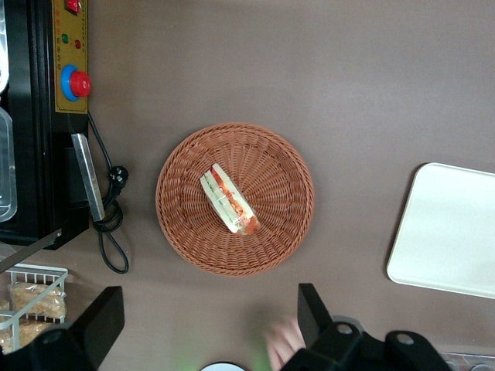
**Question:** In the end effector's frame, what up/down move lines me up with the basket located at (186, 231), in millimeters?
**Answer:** 102 millimeters down

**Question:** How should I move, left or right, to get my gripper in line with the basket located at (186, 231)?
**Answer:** left

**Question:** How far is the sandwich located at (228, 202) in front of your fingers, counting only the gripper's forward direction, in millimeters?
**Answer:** 353 millimeters

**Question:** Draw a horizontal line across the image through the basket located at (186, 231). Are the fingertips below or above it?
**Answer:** below

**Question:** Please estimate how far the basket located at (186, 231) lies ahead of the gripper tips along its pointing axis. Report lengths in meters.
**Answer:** 0.422 meters

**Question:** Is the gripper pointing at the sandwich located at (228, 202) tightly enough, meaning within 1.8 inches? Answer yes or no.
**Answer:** yes

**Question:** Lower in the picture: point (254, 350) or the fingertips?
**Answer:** point (254, 350)

